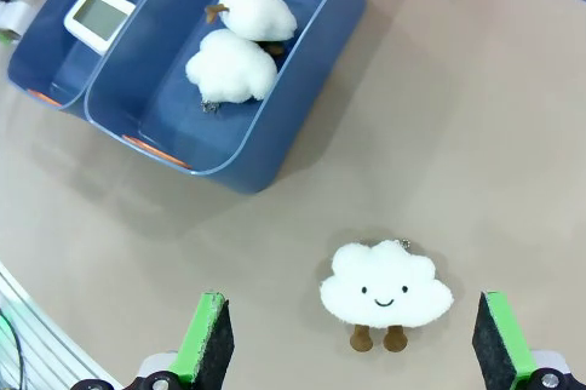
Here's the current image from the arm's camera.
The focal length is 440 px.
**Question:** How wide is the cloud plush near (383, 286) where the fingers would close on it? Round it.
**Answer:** That'd be about 7 cm.

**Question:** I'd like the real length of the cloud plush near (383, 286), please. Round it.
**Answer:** It's 10 cm long.

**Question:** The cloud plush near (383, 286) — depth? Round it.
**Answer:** That's 33 cm.

